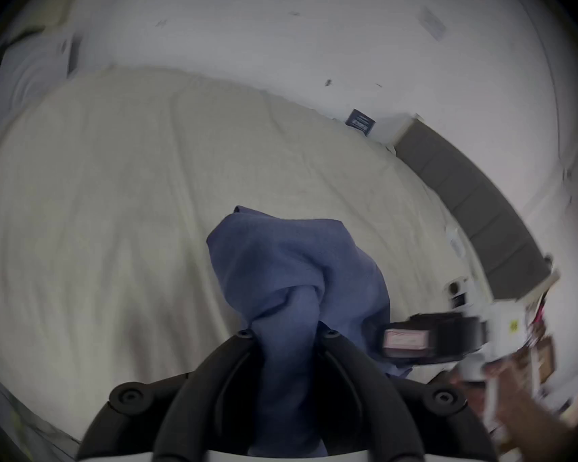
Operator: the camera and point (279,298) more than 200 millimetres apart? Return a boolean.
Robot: false
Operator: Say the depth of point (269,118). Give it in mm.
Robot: Close to 467 millimetres.
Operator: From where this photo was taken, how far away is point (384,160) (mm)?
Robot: Roughly 721 millimetres.
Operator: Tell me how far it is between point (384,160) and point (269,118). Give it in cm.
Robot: Around 51.9 centimetres.
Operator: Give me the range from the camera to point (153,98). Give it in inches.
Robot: 12.2 inches, roughly.
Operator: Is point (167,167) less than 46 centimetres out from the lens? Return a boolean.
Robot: true
